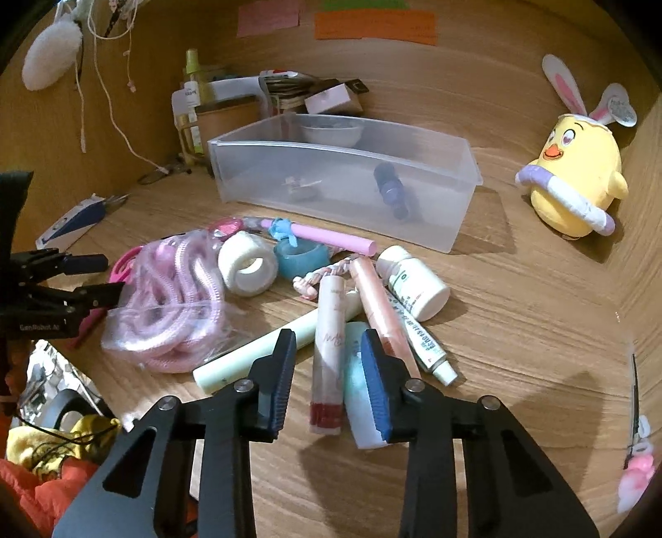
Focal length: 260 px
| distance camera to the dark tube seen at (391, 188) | 188 millimeters |
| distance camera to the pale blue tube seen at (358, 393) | 112 millimeters |
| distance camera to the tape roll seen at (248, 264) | 158 millimeters |
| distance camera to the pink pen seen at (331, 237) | 160 millimeters |
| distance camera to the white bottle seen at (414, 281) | 146 millimeters |
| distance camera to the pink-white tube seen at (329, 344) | 121 millimeters |
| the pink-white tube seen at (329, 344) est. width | 15 millimeters |
